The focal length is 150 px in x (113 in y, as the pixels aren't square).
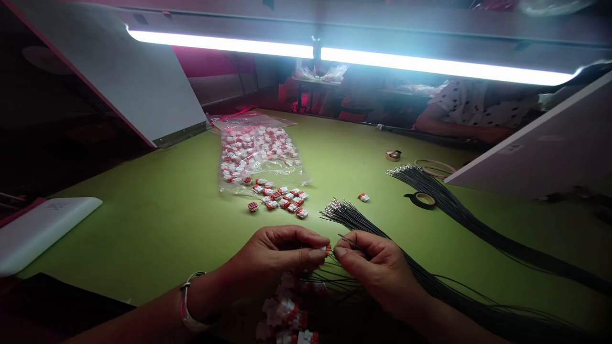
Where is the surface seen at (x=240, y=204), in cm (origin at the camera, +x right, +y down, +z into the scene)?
(-15.0, 8.6, 31.4)

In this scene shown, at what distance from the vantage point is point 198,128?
56.2 cm

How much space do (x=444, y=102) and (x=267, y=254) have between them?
101.0 cm

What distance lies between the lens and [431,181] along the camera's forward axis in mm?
437

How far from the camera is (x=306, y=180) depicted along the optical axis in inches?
14.55

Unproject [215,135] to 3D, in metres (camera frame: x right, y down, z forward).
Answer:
(-0.345, -0.183, 0.537)

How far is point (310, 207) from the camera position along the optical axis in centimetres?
33.4

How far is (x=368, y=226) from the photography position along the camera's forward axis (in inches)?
11.66

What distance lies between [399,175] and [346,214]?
10.08 inches

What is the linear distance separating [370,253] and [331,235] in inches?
4.24

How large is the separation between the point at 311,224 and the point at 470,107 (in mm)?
995

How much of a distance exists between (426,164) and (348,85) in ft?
5.273

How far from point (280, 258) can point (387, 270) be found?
0.115 meters

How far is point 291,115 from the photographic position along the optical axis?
841 mm

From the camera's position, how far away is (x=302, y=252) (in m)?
0.177

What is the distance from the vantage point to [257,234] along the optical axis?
188 mm

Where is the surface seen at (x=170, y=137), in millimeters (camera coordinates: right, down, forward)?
(-457, -156, 483)

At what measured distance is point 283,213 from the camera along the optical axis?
315mm
